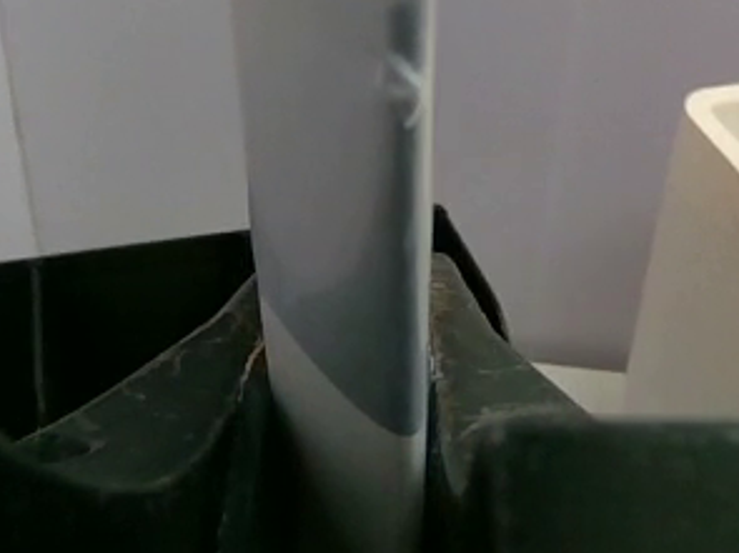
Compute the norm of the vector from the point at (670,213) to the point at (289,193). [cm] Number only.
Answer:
47.7
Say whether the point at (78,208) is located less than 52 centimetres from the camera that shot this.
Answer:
no
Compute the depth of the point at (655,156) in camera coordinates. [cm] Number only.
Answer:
65.3
